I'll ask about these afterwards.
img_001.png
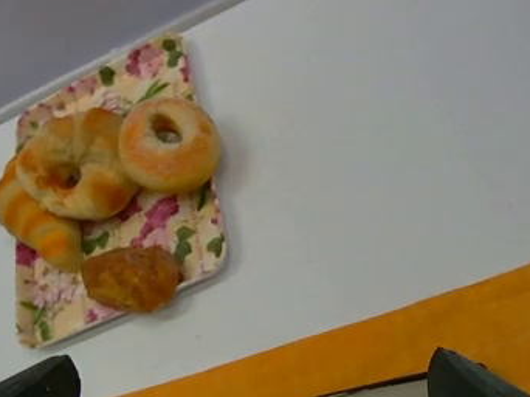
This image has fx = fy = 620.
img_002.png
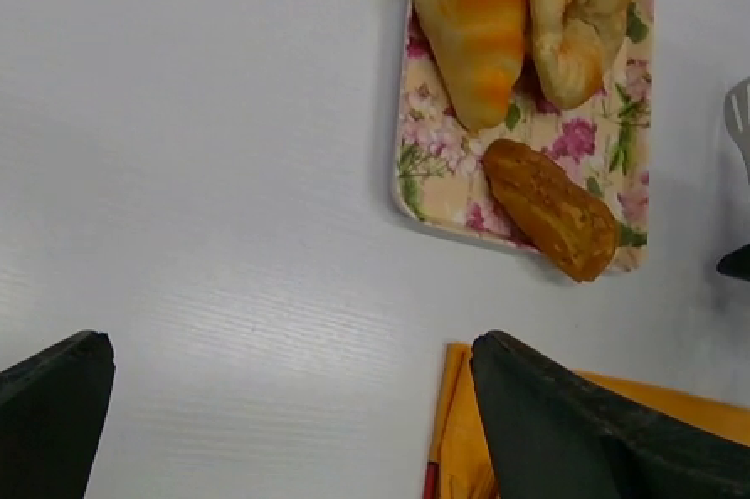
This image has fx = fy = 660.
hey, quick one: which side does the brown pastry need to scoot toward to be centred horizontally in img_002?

left

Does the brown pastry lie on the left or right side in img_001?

left

